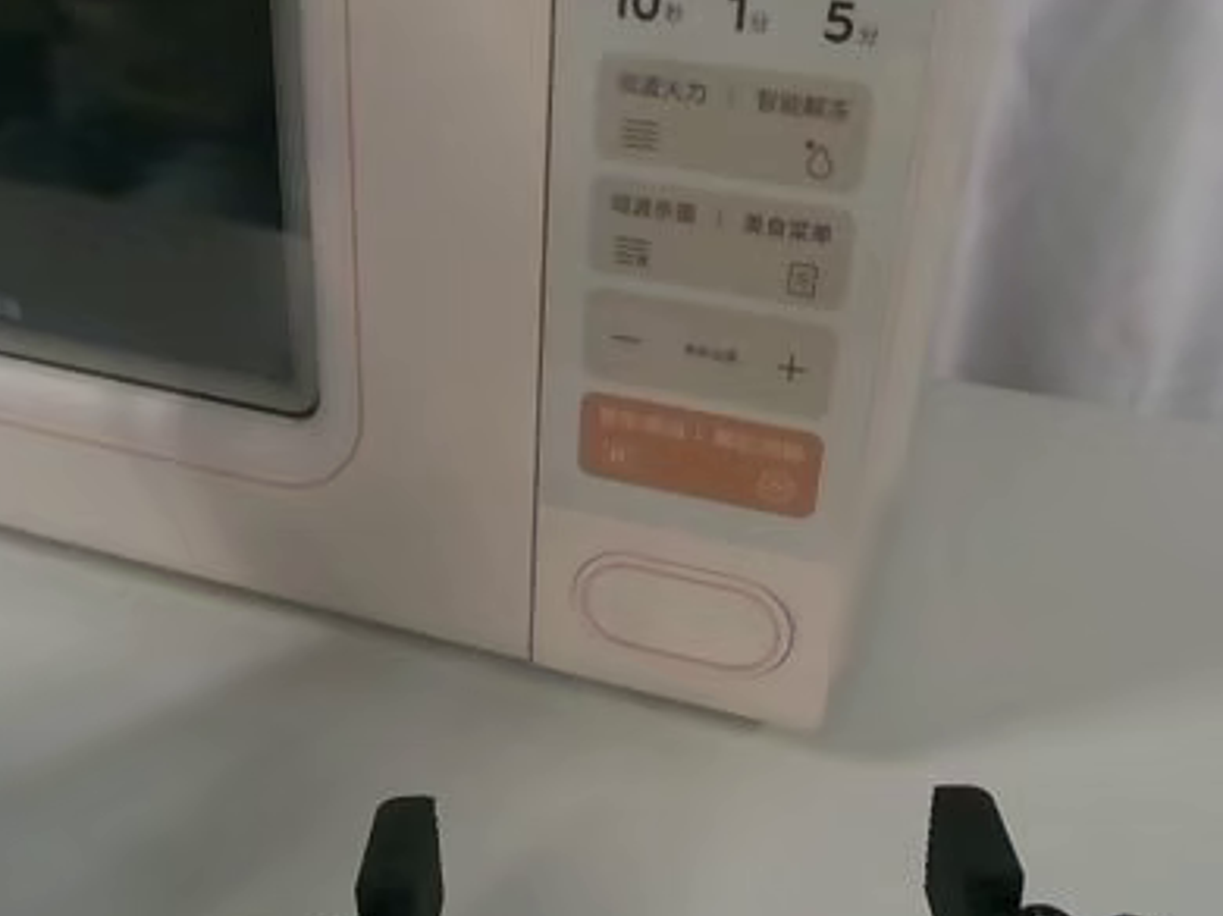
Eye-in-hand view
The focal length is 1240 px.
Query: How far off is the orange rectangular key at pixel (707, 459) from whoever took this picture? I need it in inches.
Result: Approx. 11.5 inches
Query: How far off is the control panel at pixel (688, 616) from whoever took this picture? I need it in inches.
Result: Approx. 12.4 inches
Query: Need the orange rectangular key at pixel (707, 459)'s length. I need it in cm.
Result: Approx. 5.7 centimeters
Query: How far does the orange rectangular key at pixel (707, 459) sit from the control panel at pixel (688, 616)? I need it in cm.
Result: Approx. 4.6 centimeters
